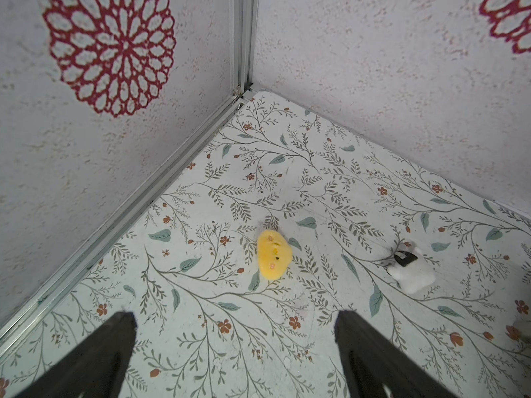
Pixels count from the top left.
Of right or left, which half of the picture lacks the small white toy seen at x=412, y=272? -> left
Suppose the robot is aiming for the small yellow toy seen at x=272, y=247 but is positioned above the small white toy seen at x=412, y=272 by mistake. To fix this, should it move left or right? -> left
